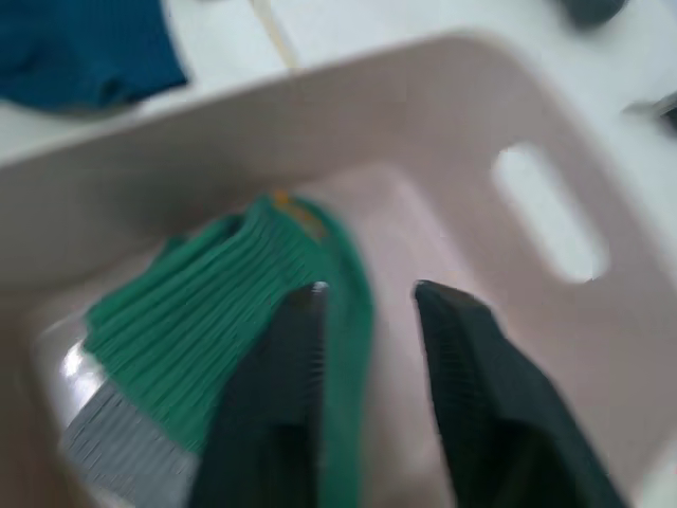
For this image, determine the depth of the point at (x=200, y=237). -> 13.7 centimeters
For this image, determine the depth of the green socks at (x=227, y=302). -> 13.1 centimeters
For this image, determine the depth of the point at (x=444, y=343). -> 7.7 centimeters
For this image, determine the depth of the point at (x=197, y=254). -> 13.5 centimeters
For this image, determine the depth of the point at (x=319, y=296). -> 9.0 centimeters
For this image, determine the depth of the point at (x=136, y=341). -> 11.8 centimeters
